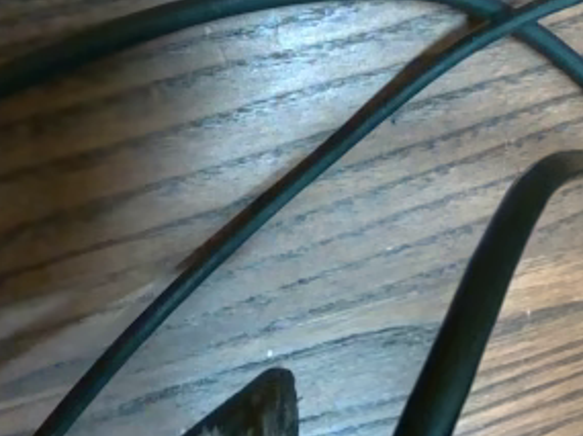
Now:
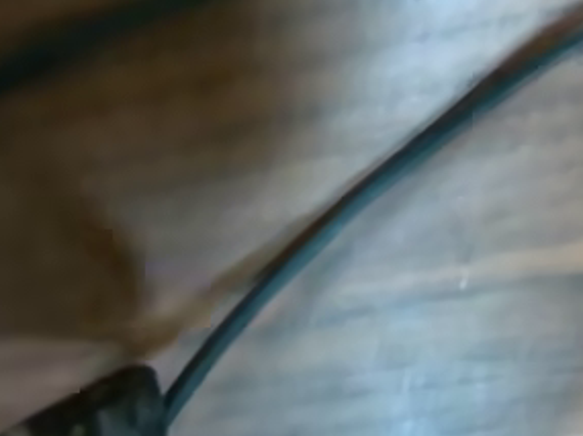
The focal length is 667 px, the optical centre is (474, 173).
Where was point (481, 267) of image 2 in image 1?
[286, 332]
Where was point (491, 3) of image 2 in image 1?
[264, 82]
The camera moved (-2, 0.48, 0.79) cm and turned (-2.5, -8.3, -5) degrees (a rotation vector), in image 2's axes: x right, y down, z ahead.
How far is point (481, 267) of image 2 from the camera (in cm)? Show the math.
Match in image 1: (286, 332)
Lens distortion: small
With the camera's turn undone = (286, 332) rotated by (2.5, 8.3, 5) degrees = (377, 285)
Parallax in x = 377 - 481 = -104 px
Pixels from centre = 377 - 474 = -97 px
Depth = (focal length * move right - pixels from centre * move ahead) / parallax = (667 * (-2) - (-97) * 0.79) / (-104) = (-1334 - (-76.63)) / (-104) = -1257.37 / (-104) = 12.1 cm
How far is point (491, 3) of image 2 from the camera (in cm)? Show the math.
Match in image 1: (264, 82)
Lens distortion: small
With the camera's turn undone = (264, 82) rotated by (2.5, 8.3, 5) degrees = (375, 42)
Parallax in x = 375 - 491 = -116 px
Pixels from centre = 375 - 474 = -99 px
Depth = (focal length * move right - pixels from centre * move ahead) / parallax = (667 * (-2) - (-99) * 0.79) / (-116) = (-1334 - (-78.21)) / (-116) = -1255.79 / (-116) = 10.8 cm
